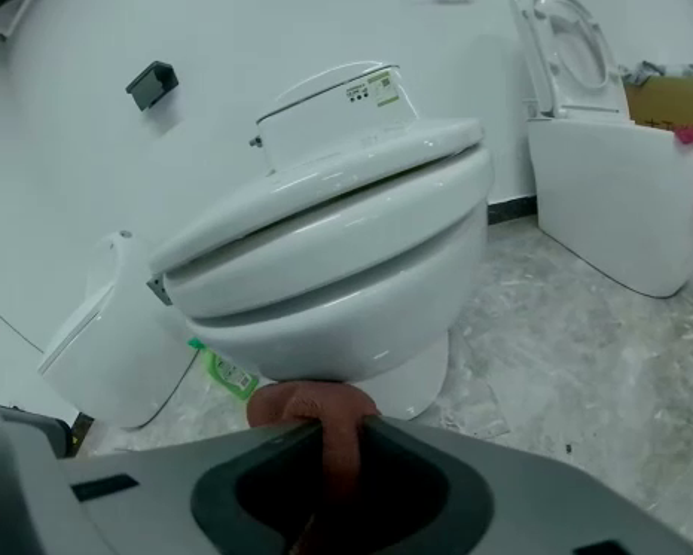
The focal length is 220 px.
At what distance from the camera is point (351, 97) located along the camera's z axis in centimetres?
45.8

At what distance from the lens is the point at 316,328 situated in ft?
0.28

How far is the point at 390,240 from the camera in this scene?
0.312 ft

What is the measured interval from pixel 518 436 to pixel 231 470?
0.45 metres

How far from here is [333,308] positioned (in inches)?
3.48

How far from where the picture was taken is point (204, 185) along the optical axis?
848mm

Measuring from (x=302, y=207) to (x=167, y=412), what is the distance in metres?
0.95

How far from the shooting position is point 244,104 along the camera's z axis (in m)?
0.71

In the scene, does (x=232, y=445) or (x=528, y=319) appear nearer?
(x=232, y=445)

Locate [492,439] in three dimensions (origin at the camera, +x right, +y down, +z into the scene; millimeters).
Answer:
(253, 272, 281)

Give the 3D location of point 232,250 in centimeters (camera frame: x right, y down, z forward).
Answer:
(-4.1, -1.0, 7.6)

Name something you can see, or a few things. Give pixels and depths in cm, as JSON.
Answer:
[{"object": "dark red cloth", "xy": [311, 408], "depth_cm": 9.4}]

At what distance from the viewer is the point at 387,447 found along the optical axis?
73 mm

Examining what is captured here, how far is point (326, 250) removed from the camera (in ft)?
0.24

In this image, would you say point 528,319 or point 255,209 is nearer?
point 255,209

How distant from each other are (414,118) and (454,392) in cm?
59.5

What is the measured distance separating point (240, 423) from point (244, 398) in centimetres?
7.8

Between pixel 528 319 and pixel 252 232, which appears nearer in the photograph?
pixel 252 232
